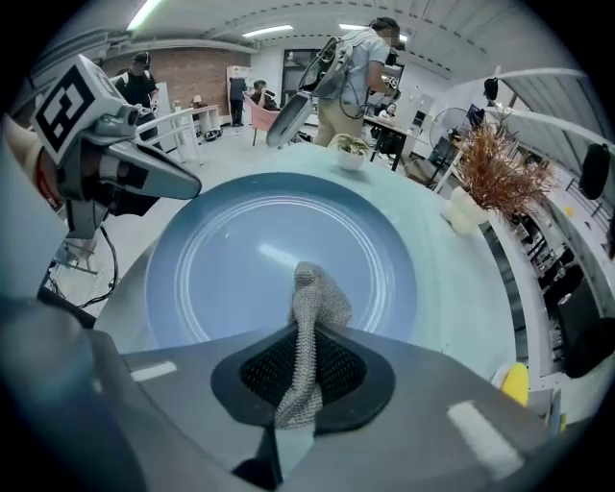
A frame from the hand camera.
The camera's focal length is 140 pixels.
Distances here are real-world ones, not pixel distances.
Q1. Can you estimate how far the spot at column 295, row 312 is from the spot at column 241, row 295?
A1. Close to 5.1 cm.

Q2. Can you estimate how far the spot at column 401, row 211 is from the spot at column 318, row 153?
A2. Close to 26.0 cm.

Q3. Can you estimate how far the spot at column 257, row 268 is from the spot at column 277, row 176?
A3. Close to 13.1 cm.

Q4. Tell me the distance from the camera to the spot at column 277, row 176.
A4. The spot at column 277, row 176 sits about 18.7 cm away.

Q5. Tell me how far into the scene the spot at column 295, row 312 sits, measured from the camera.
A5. Depth: 10.6 cm.

